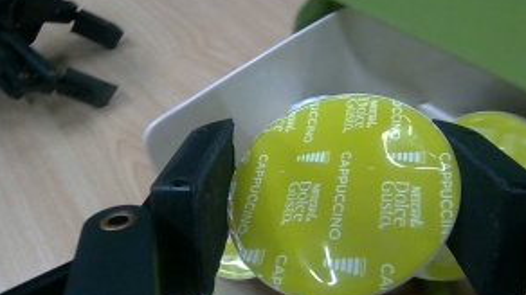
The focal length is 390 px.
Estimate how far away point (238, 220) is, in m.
0.08
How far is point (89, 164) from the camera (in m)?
0.29
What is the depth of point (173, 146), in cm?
17.2
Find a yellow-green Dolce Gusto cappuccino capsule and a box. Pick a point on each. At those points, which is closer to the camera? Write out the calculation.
Yellow-green Dolce Gusto cappuccino capsule: pixel (343, 205), depth ≈ 7.9 cm
Box: pixel (478, 24), depth ≈ 17.6 cm
Depths: 7.9 < 17.6
Closer: yellow-green Dolce Gusto cappuccino capsule
